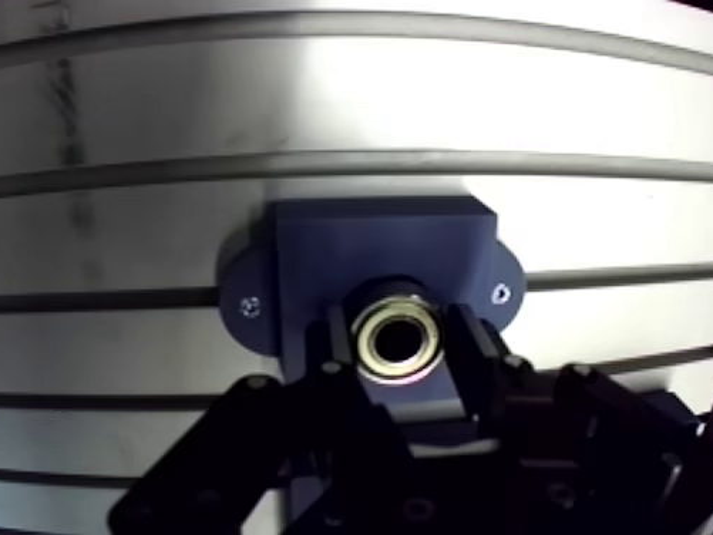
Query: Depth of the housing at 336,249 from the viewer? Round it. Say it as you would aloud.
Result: seven inches
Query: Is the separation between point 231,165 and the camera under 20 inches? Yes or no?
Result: yes
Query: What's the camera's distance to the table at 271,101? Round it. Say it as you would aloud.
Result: seven inches
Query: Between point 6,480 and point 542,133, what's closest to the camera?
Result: point 542,133
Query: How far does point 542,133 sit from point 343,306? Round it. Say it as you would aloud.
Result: four inches
